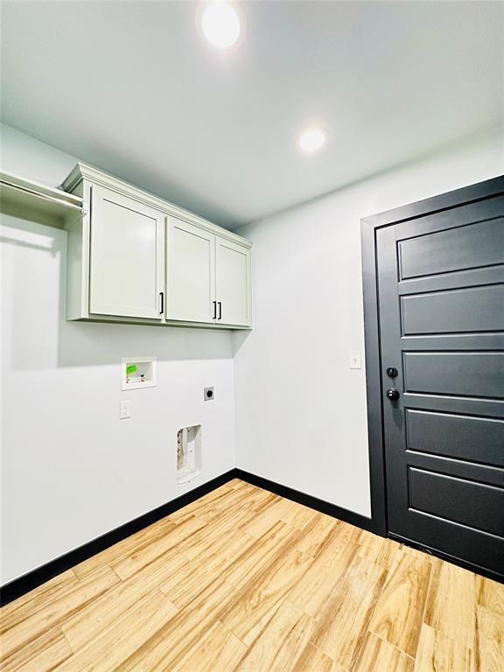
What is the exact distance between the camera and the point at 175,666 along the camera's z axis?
3.80 feet

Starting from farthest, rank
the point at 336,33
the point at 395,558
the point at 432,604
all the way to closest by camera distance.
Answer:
the point at 395,558 > the point at 432,604 > the point at 336,33

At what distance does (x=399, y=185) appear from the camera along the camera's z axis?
1945mm

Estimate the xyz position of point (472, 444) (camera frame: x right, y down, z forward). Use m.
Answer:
(1.35, 0.66, 1.65)

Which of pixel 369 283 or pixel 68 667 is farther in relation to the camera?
pixel 369 283

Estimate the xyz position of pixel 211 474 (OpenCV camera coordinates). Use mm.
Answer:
(-400, 1362, 2646)

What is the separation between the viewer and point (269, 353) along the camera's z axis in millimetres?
2645

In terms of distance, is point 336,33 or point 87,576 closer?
point 336,33

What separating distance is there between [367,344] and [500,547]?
136 centimetres

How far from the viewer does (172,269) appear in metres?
2.05

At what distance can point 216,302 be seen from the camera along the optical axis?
7.86 feet

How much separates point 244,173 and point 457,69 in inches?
50.2

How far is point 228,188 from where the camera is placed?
7.30 feet

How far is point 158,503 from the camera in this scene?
219 centimetres

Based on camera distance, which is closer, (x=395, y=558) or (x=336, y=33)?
(x=336, y=33)

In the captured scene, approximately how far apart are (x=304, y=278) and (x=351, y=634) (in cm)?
223

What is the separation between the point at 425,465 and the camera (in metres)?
1.79

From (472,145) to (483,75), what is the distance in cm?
45

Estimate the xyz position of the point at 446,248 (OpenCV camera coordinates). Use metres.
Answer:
(1.26, -0.57, 1.75)

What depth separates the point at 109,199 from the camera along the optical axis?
171 centimetres

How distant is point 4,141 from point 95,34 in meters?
0.91

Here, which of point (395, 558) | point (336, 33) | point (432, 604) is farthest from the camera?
point (395, 558)

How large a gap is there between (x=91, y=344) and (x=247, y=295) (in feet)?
4.74
